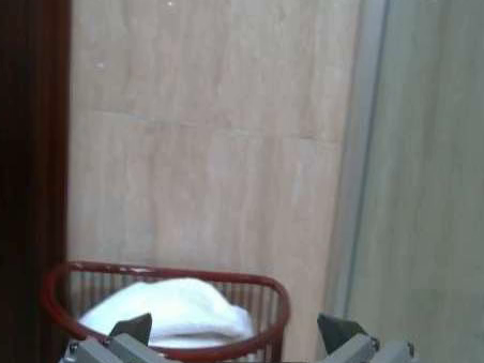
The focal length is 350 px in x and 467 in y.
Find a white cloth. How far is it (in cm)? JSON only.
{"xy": [194, 316], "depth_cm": 48.6}
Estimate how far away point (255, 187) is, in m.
0.651
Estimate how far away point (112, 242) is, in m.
0.632
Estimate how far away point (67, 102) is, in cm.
58.0
